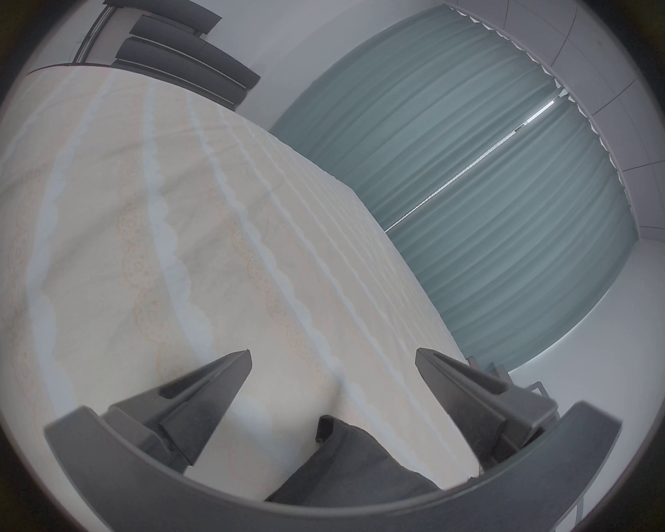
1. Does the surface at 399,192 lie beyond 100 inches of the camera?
No.
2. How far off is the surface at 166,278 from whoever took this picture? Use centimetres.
About 8 centimetres.
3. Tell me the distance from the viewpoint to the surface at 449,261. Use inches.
About 41 inches.
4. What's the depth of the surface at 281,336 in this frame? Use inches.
About 5 inches.
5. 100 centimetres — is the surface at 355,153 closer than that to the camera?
No.
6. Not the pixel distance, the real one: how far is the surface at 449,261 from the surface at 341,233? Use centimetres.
About 101 centimetres.
